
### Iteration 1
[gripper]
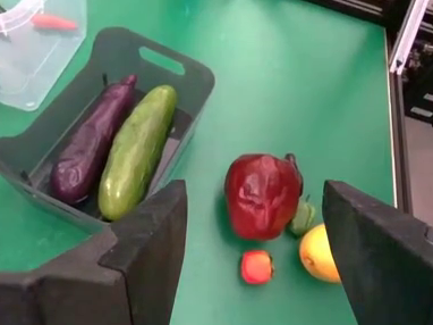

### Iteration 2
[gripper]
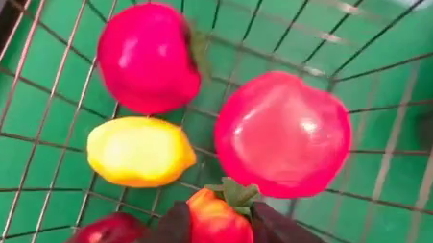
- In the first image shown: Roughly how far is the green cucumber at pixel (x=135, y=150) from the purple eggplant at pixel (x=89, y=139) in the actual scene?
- approx 4.9 centimeters
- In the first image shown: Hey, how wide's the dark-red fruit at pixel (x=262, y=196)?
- Maybe 7.2 centimeters.
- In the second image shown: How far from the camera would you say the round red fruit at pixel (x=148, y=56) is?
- Roughly 16.9 centimeters.
